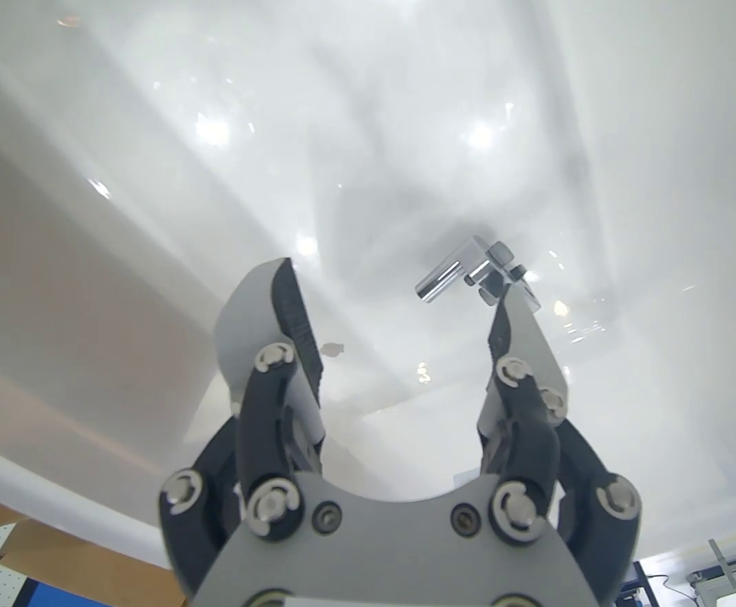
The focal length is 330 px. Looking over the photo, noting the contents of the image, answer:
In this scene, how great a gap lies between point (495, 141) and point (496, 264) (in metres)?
0.049

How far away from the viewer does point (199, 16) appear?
97mm

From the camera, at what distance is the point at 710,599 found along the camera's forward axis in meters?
2.267

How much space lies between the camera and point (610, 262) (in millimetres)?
146

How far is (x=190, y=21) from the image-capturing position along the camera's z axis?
0.098 metres

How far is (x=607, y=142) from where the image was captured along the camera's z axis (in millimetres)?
114

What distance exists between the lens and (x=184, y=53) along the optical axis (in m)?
0.104

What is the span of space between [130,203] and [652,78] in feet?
0.667

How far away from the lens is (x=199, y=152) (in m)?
0.124

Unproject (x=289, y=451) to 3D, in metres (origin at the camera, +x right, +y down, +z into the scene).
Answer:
(-0.018, 0.034, 0.077)

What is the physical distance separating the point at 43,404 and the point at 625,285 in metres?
0.239

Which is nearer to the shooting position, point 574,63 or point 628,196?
point 574,63

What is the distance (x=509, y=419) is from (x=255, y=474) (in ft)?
0.193

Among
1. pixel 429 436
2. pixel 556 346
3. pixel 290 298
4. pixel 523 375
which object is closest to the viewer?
pixel 523 375

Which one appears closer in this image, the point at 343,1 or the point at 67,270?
the point at 343,1

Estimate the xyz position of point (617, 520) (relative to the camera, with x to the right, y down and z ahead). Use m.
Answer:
(0.053, 0.046, 0.066)

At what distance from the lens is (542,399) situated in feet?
0.280
